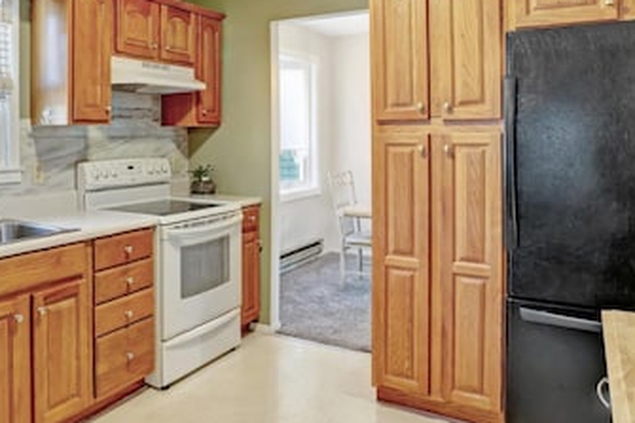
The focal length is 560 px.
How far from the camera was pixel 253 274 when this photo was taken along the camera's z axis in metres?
3.97

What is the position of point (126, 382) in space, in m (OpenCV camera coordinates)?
(-1.00, 0.87, 2.90)

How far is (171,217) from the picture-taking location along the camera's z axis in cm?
306

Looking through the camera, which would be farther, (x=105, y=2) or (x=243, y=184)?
(x=243, y=184)

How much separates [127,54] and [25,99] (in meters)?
0.65

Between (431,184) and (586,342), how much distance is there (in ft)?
2.89

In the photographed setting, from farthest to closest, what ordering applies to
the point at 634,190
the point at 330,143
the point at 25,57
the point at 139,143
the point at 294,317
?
the point at 330,143, the point at 294,317, the point at 139,143, the point at 25,57, the point at 634,190

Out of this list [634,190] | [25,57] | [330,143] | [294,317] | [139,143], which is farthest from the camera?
[330,143]

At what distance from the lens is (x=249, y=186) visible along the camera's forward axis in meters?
4.08

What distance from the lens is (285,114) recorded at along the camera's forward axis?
19.2ft

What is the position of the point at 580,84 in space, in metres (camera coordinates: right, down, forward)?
(1.00, -0.51, 2.35)

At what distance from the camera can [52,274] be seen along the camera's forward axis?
7.80 ft

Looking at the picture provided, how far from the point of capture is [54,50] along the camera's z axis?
9.11ft

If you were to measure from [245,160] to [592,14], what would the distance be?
233 cm

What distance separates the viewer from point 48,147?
119 inches

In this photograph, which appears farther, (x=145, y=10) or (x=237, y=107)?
(x=237, y=107)

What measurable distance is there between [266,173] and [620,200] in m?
2.25

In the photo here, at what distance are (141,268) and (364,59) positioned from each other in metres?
4.31

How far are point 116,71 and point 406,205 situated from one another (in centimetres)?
176

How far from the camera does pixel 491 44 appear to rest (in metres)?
2.67

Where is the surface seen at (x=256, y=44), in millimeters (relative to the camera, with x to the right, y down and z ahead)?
(-441, -1204, 3913)

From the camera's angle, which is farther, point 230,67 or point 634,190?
point 230,67

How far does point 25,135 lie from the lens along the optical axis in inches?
114
